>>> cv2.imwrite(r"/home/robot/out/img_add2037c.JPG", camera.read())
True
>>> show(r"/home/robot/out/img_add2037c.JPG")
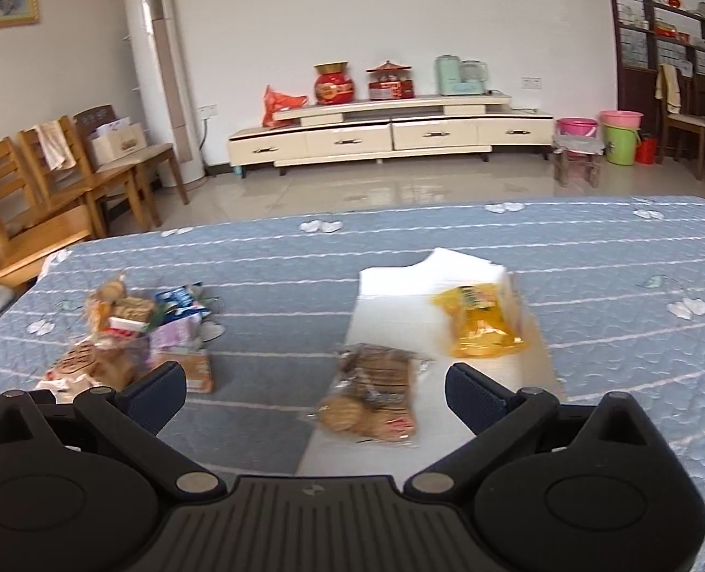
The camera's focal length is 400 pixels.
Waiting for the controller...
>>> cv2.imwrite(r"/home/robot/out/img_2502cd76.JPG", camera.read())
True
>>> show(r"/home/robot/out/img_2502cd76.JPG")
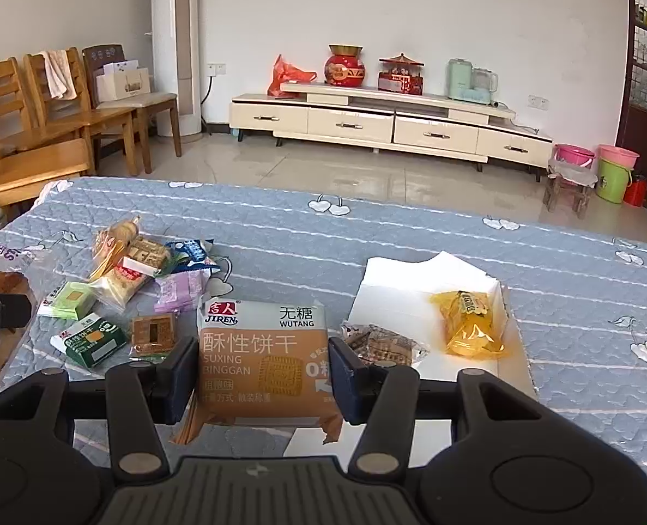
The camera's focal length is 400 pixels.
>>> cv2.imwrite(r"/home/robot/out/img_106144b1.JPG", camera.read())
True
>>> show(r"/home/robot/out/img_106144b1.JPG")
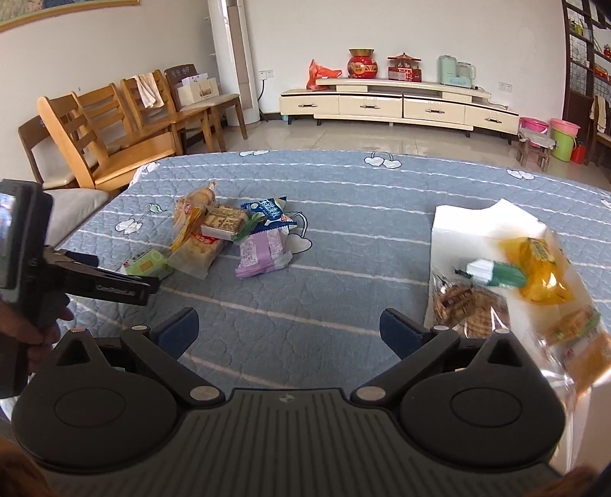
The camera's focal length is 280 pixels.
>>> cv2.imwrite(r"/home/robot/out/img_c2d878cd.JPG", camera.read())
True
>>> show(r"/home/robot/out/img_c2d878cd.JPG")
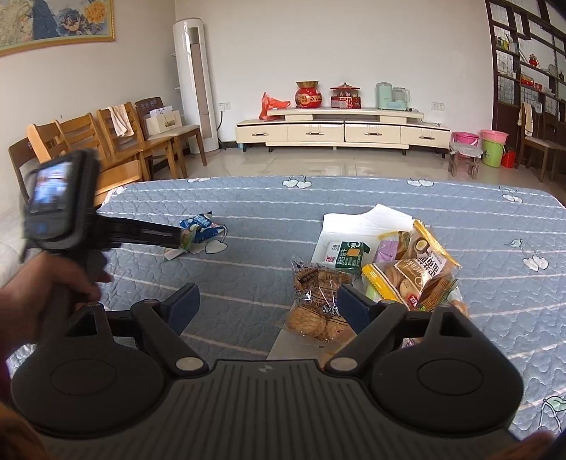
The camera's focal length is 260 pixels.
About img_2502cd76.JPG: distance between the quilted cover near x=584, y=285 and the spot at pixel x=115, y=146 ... 2.62 meters
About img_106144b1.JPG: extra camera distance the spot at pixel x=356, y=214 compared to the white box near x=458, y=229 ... 0.06 meters
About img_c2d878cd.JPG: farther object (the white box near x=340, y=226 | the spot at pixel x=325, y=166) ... the spot at pixel x=325, y=166
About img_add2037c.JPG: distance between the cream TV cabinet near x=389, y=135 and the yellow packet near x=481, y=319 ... 2.24 meters
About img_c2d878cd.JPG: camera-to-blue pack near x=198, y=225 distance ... 0.45 meters
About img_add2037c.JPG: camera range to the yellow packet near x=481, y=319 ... 0.31 meters
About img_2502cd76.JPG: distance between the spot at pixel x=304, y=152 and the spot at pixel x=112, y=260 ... 2.22 meters
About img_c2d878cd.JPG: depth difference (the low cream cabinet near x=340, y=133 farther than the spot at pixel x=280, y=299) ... 2.02 meters
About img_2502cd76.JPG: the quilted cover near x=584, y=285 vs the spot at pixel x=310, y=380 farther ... the quilted cover near x=584, y=285
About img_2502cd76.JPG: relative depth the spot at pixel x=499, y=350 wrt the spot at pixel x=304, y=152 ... -2.17 meters
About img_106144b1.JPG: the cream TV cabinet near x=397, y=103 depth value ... 1.99 meters
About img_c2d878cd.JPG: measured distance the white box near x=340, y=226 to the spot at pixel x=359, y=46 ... 2.52 meters
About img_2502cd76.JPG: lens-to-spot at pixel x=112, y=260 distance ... 0.40 meters
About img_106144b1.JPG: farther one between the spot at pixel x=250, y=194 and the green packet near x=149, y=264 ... the spot at pixel x=250, y=194
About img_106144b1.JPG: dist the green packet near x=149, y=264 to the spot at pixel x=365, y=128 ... 2.30 meters
